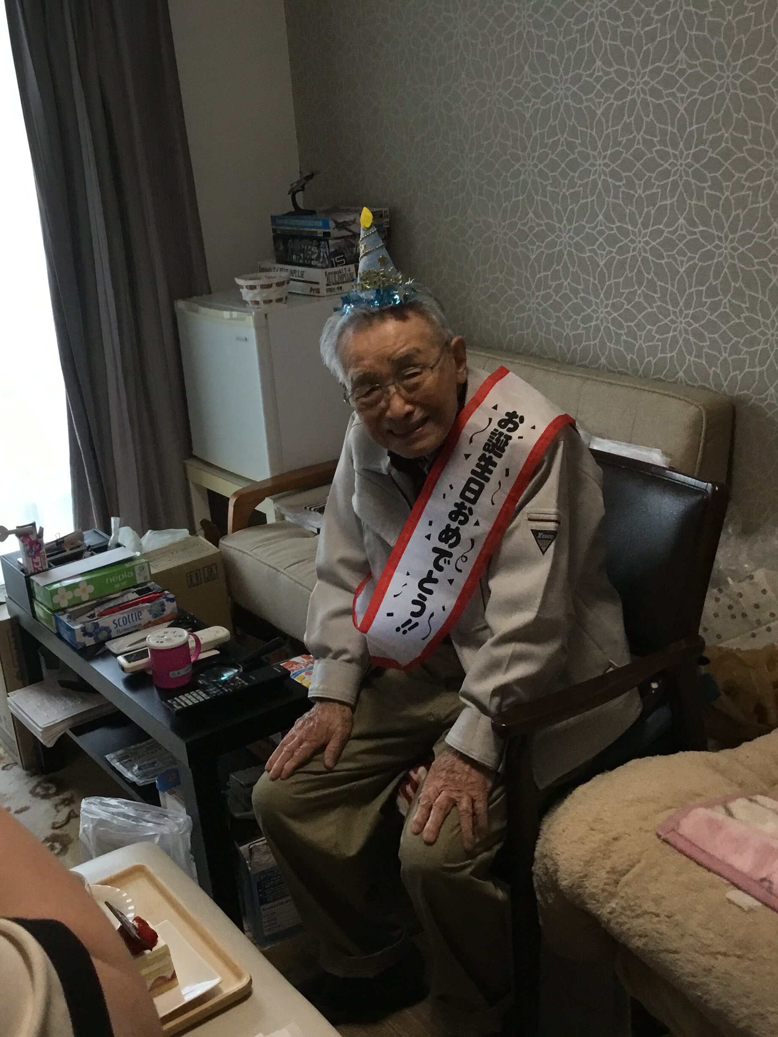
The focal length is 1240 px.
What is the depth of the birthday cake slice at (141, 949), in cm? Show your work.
Opposite edges: (108, 900), (155, 989)
Actual size ~ 11.1 cm
Size in the image = sqrt((155 - 108)**2 + (989 - 900)**2) = 101 px
Distance = focal length * actual size / size in the image = 1240 * 11.1 / 101 = 136.3 cm
